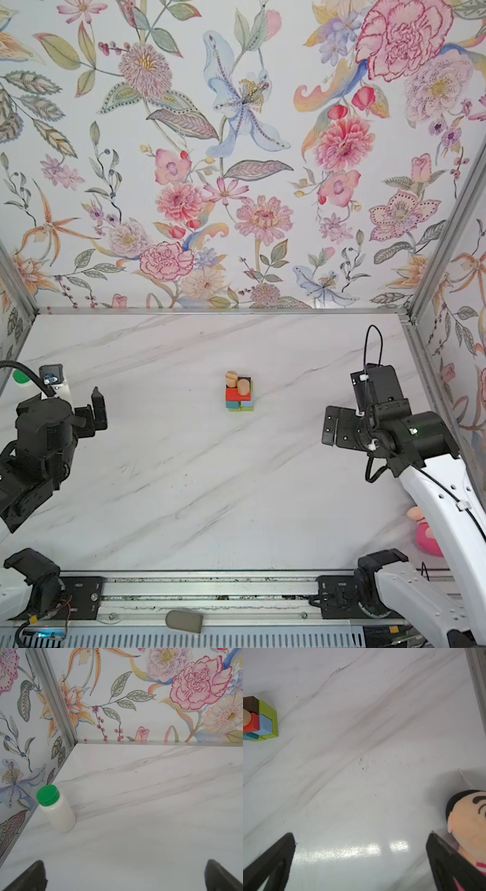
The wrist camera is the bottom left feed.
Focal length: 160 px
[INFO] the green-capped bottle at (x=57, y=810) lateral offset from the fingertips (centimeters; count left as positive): 13.1
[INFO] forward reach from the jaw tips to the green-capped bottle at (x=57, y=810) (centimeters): 20.0
